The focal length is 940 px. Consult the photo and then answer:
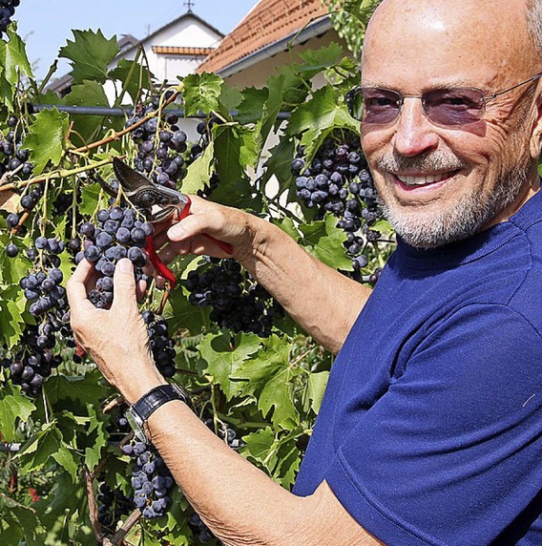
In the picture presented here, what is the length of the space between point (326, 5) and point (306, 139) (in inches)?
267

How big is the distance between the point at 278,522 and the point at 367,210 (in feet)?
4.36

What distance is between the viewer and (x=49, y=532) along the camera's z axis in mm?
3563

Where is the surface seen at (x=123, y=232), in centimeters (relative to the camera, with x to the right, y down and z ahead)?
(-35, -10, 220)

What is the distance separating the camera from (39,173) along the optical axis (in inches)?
103

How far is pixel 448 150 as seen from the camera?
200 centimetres

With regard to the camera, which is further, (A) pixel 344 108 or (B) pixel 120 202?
(A) pixel 344 108

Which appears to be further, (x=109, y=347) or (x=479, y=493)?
(x=109, y=347)

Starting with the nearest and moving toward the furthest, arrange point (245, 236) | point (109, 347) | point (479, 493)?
point (479, 493), point (109, 347), point (245, 236)

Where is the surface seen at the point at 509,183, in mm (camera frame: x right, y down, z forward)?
(515, -193, 2032)

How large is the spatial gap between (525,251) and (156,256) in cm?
95

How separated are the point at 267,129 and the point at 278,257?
524mm

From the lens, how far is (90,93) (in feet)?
9.99

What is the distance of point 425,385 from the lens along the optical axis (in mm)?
1793

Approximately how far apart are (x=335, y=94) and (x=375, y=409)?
141 cm

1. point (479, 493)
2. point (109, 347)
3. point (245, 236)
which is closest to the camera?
point (479, 493)

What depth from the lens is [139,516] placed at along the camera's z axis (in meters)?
3.12

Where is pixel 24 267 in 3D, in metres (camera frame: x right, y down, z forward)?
(-0.69, -0.01, 2.64)

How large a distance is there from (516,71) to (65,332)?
1365 millimetres

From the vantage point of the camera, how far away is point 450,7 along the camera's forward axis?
1961 mm

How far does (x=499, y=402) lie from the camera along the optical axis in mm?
1732

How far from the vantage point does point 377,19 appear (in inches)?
83.6

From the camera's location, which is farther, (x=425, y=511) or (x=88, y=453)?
(x=88, y=453)
